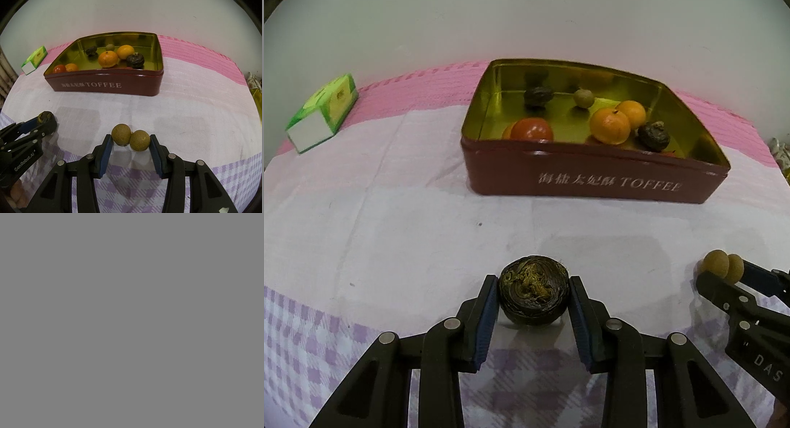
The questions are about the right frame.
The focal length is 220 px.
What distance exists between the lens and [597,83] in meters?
0.246

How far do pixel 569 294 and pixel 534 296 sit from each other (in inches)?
0.73

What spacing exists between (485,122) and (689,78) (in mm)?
424

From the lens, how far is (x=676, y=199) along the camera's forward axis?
0.553 ft

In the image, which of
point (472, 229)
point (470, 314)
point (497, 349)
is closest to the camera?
point (470, 314)

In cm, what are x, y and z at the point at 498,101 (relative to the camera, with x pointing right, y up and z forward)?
(-3.6, 13.9, 24.8)

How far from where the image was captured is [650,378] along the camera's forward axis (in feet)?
0.313

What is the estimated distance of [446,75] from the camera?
0.971 feet

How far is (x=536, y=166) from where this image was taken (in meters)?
0.143

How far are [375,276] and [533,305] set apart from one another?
0.114 m

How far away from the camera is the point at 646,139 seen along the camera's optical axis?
0.667ft

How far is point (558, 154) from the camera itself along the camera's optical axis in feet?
0.438

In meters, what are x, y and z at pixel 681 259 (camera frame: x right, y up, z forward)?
(0.121, -0.034, 0.142)

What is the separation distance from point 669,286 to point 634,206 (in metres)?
0.070

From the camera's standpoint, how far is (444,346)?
0.204 ft

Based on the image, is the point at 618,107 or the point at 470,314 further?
the point at 618,107

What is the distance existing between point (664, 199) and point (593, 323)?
14.3 centimetres

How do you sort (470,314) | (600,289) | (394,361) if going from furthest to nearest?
1. (600,289)
2. (470,314)
3. (394,361)

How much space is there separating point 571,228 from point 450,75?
0.315m

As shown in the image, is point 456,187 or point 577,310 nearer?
point 577,310

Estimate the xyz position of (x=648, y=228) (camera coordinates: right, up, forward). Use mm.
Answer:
(95, -11, 156)

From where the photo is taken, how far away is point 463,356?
0.063 metres

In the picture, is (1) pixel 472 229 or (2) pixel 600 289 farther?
(1) pixel 472 229
